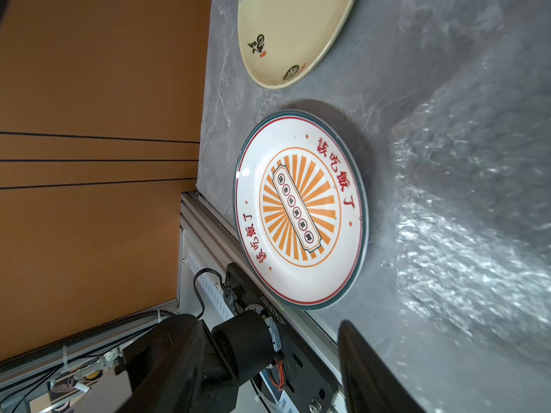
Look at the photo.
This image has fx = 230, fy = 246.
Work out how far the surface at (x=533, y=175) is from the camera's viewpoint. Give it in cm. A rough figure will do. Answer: 12
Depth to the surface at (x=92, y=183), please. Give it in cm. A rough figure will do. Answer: 38
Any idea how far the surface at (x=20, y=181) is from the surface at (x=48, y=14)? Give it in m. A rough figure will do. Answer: 0.21
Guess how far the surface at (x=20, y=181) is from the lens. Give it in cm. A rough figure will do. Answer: 32
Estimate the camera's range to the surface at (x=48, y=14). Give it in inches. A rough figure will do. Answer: 11
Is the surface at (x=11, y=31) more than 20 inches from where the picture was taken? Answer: nope
